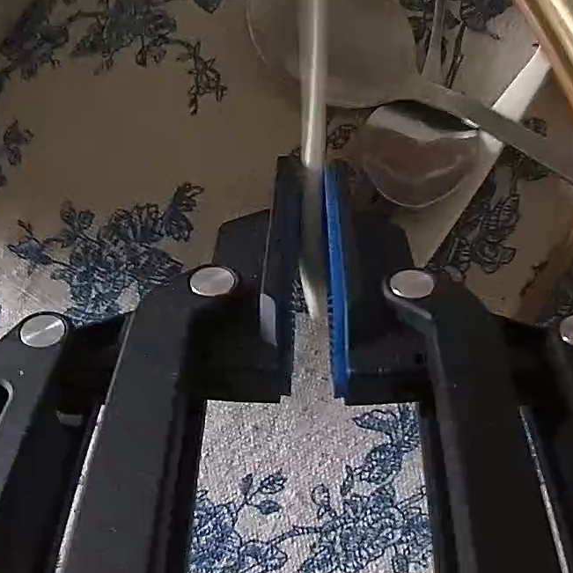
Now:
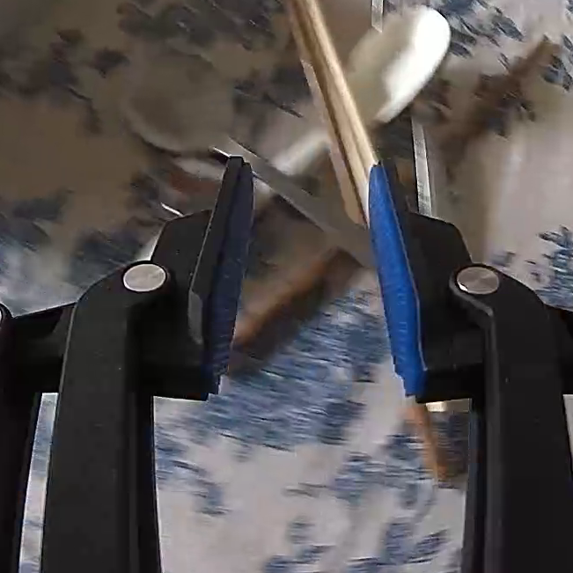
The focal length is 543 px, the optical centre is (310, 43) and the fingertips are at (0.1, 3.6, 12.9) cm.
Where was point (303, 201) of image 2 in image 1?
[539, 150]
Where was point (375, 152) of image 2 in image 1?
out of view
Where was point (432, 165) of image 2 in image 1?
out of view
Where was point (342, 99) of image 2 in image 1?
[555, 11]
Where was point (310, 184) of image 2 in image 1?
[538, 126]
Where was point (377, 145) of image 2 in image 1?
out of view
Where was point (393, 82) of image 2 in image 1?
out of view
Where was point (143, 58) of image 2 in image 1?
out of view
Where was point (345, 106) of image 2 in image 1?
[561, 19]
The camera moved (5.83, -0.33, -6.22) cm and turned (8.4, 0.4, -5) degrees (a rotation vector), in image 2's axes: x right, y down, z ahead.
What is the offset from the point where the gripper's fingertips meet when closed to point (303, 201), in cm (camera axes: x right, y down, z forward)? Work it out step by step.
Same point in image 1: (539, 150)
Lens distortion: large, but it has little effect on this depth
Without the rotation = (539, 150) rotated by (-8.4, -0.4, 5) degrees = (530, 256)
Disparity in x = 530 - 303 = 227 px
Pixels from centre = 530 - 310 = 220 px
Depth = (focal length * move right - pixels from centre * move ahead) / disparity = (543 * 5.83 - 220 * (-6.22)) / 227 = (3165.69 - (-1368.4)) / 227 = 4534.09 / 227 = 20.0 cm
Right of the camera: about -0.3 cm
Down from the camera: about 6.0 cm
Offset = (right, down, depth) - fingertips = (-0.3, 6.0, 20.0) - (0.1, 3.6, 12.9) = (-0.4, 2.4, 7.1) cm
Between the fingers? no
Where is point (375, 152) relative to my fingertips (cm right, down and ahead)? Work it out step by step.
Same point in image 1: out of view, so can't triangulate
Depth by eye: about 19.8 cm
Right of the camera = (x - centre x) * depth / focal length = (375 - 310) * 19.8 / 543 = 2.4 cm
Down from the camera = (y - centre y) * depth / focal length = (152 - 43) * 19.8 / 543 = 4.0 cm
Offset = (right, down, depth) - fingertips = (2.4, 4.0, 19.8) - (0.1, 3.6, 12.9) = (2.3, 0.4, 6.9) cm
Between the fingers? no
